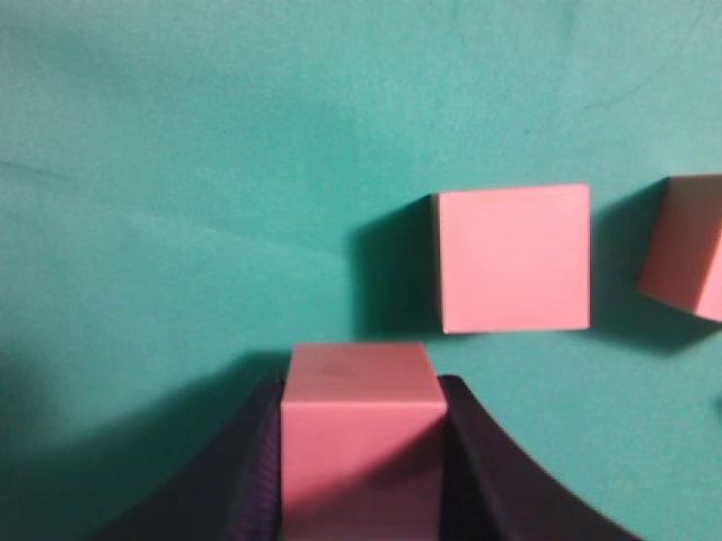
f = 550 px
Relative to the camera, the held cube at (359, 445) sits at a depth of 9.9 cm.
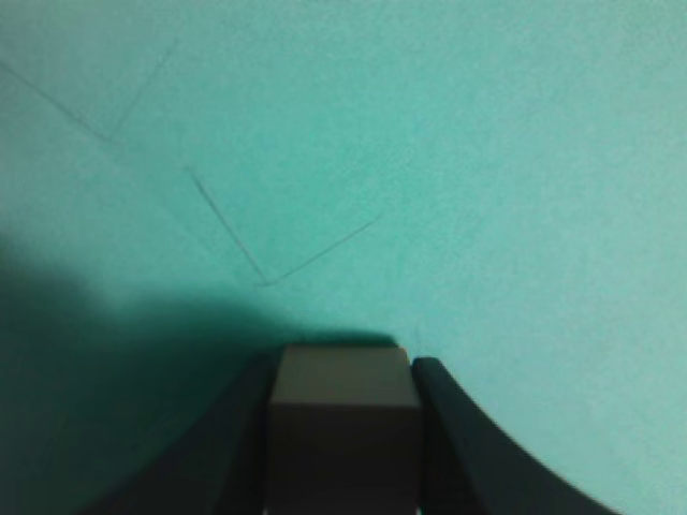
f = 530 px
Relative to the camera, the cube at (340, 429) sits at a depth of 9.8 cm.
